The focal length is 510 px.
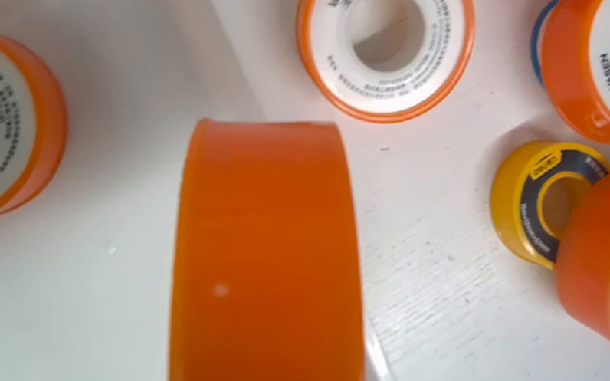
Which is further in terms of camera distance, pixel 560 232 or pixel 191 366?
pixel 560 232

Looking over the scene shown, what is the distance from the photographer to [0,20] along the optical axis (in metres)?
0.206

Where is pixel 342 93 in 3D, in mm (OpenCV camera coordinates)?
(15, -38, 205)

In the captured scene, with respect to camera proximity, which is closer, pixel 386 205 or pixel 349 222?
pixel 349 222

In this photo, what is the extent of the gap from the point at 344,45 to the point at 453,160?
0.079 meters

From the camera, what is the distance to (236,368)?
0.233 feet

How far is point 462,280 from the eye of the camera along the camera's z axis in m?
0.249

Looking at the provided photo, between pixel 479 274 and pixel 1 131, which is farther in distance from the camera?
pixel 479 274

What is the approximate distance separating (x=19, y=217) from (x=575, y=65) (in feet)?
0.767

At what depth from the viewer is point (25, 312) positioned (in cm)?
21.9

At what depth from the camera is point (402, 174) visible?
24.0cm

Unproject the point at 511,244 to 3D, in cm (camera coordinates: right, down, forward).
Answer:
(9.4, 2.2, 24.3)

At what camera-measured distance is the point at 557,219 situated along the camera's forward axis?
236mm

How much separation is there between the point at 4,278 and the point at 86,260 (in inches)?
1.28

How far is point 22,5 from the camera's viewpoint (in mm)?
206

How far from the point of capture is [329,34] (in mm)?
198

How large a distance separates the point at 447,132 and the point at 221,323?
0.192 meters
